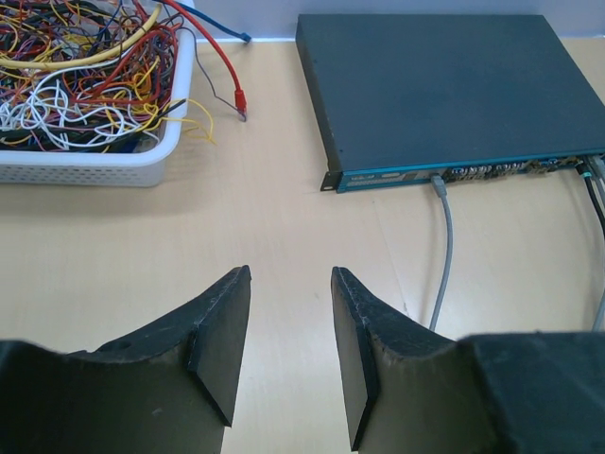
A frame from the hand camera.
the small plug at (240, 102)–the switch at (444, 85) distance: 29.2 cm
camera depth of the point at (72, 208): 42.1 cm
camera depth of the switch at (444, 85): 52.9 cm
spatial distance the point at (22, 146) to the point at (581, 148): 67.0 cm
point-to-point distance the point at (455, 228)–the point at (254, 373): 30.5 cm
